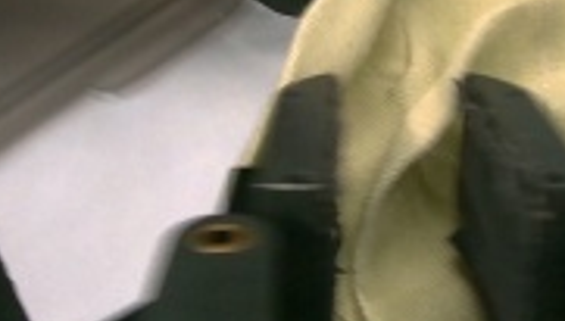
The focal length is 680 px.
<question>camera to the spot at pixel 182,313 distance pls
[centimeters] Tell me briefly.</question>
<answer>The spot at pixel 182,313 sits 6.0 centimeters from the camera.</answer>
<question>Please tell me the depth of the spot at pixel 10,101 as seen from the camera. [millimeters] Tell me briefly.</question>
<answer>The camera is separated from the spot at pixel 10,101 by 163 millimeters.</answer>
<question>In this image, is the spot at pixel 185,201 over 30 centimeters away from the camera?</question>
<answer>No</answer>
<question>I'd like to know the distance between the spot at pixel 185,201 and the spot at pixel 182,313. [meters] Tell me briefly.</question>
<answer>Between the spot at pixel 185,201 and the spot at pixel 182,313, the distance is 0.084 meters.</answer>
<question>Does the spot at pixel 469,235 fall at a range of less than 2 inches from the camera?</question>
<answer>No</answer>
